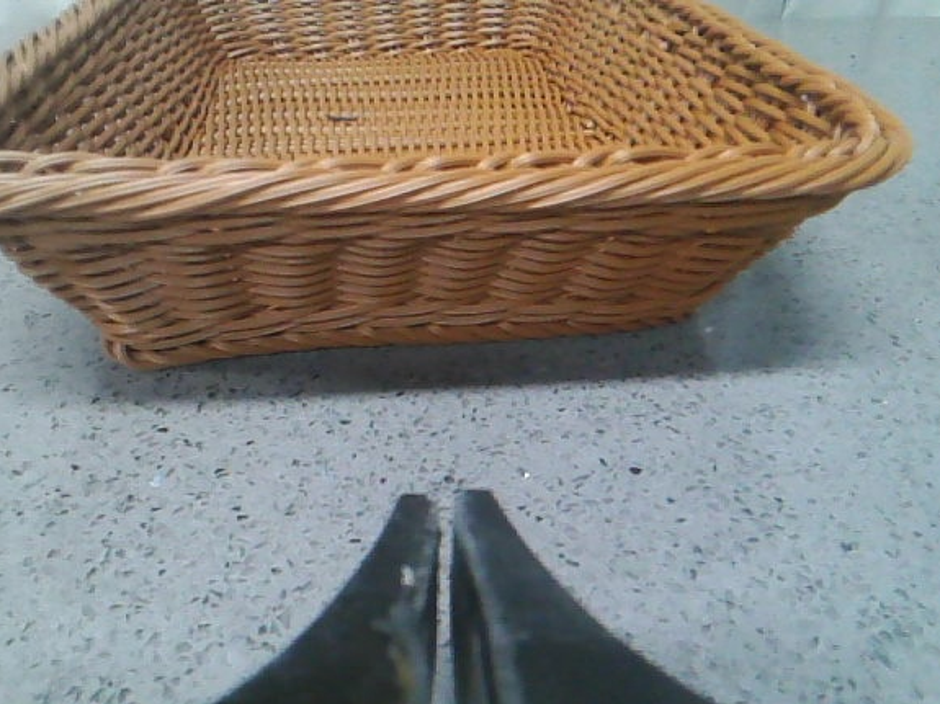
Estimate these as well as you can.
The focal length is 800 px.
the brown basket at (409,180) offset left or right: 0.6 centimeters to the left
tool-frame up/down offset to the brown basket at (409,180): 4.7 centimeters up
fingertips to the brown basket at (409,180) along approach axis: 7.6 centimeters
